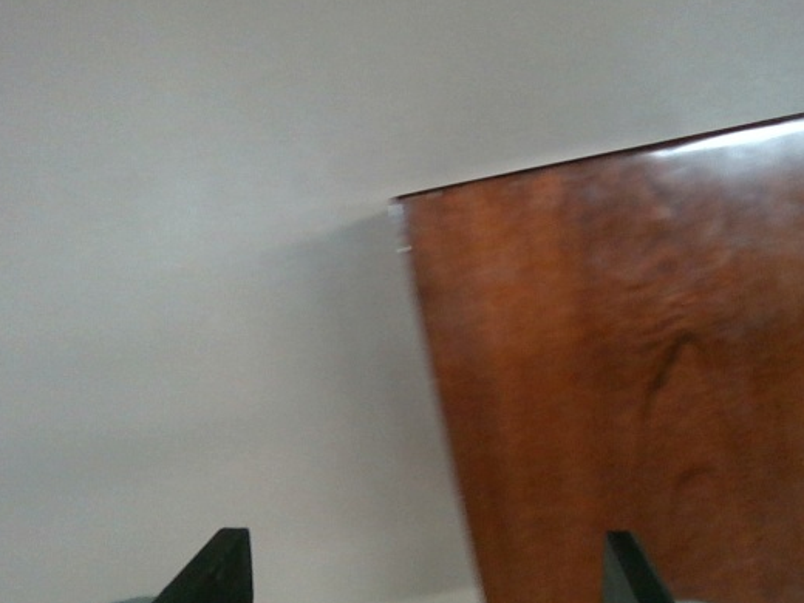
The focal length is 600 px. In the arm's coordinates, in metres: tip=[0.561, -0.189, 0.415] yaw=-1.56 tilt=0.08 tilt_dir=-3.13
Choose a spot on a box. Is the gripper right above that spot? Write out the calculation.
Box: pixel (643, 407)
Going straight down, the gripper lands at: (447, 377)
Gap right in the image ≈ 0.123 m
Gap up in the image ≈ -0.022 m
Image right, in the arm's axes = (cos(yaw), sin(yaw)) = (cos(-1.56), sin(-1.56)) = (0.011, -1.000)
Image up, in the arm's axes = (-sin(yaw), cos(yaw)) = (1.000, 0.011)
Move = gap right × image right + gap up × image up = 0.123 × (0.011, -1.000) + (-0.022) × (1.000, 0.011) = (-0.021, -0.123) m
Goal = tip + move = (0.561, -0.189) + (-0.021, -0.123) = (0.540, -0.312) m
Length of the move = √((-0.021)² + (-0.123)²) = 0.125 m
Lined up (within 0.02 m)? 0.125 ≥ 0.02, so no
